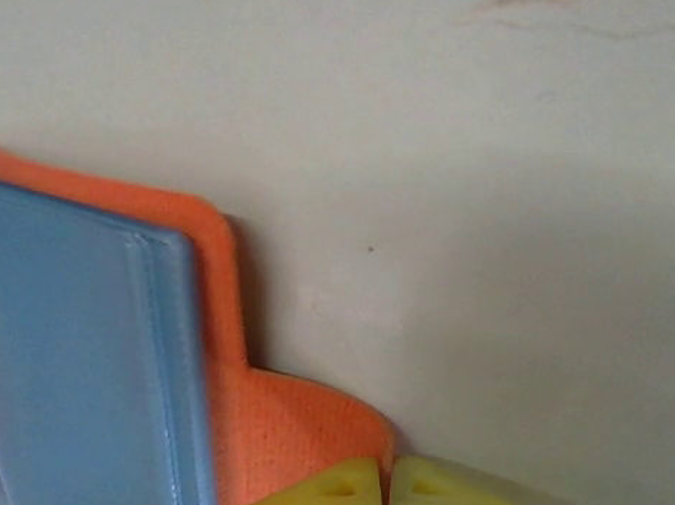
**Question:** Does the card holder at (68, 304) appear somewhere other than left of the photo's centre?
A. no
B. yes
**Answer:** A

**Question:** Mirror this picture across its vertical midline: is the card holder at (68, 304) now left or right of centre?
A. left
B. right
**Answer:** B

